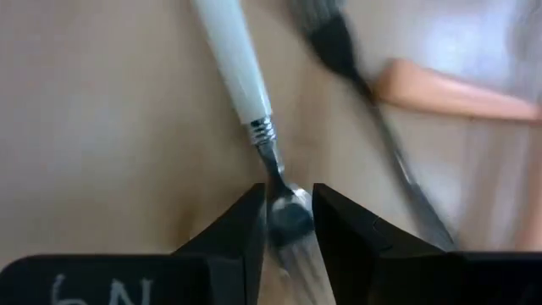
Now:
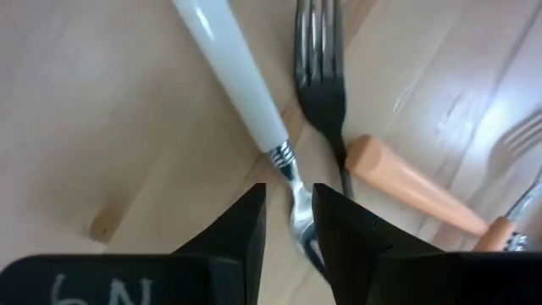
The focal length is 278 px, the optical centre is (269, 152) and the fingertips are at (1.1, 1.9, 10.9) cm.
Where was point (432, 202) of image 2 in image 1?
[474, 103]
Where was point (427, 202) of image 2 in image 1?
[469, 105]
